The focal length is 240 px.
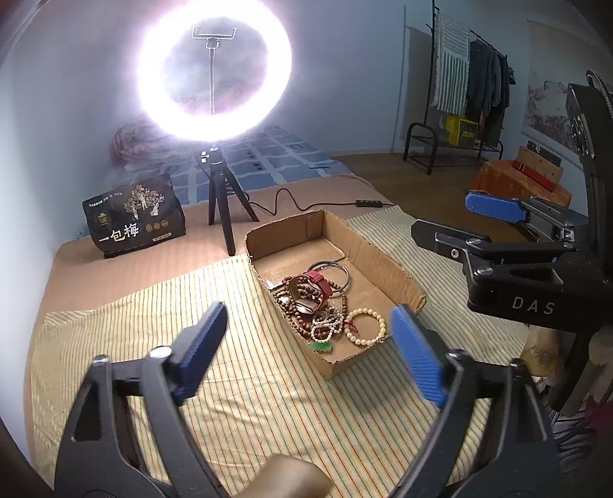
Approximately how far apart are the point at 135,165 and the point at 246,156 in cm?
59.3

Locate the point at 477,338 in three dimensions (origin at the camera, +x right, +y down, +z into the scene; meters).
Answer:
(0.272, 0.155, 0.281)

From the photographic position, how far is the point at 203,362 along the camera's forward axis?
0.08 m

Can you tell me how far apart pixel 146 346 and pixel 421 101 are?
2590mm

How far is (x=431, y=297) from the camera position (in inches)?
14.03

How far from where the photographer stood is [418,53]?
1502 millimetres

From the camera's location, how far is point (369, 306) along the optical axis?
0.34m

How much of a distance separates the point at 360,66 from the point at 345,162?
85.7 cm

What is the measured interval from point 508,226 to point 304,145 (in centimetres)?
140.5

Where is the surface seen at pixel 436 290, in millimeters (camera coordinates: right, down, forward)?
(229, 87, 367)

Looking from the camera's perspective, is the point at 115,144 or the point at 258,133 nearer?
the point at 115,144

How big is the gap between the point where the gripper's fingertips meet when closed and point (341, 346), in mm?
194

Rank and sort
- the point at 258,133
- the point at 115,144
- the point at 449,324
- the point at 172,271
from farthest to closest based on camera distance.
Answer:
the point at 258,133, the point at 115,144, the point at 172,271, the point at 449,324

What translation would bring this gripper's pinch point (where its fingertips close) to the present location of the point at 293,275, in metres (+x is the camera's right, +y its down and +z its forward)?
(-0.022, 0.020, 0.257)

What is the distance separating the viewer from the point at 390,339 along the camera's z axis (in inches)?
11.81

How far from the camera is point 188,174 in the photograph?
0.81 meters

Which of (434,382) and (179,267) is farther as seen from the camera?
(179,267)

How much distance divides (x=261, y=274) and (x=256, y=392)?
0.20m

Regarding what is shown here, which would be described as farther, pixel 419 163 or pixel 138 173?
pixel 419 163

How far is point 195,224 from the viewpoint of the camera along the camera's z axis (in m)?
0.53

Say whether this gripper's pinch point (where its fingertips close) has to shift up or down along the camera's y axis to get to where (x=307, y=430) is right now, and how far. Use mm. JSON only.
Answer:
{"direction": "down", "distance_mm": 178}

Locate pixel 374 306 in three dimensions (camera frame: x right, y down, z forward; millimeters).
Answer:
(102, 98, 339)

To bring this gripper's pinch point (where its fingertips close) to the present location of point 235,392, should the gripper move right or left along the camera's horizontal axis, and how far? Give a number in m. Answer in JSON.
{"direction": "left", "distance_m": 0.089}

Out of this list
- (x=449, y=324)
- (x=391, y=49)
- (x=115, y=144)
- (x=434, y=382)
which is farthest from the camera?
(x=391, y=49)

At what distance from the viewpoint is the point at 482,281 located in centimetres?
7.5

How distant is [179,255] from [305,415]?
38.0cm

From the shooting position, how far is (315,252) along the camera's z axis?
436mm
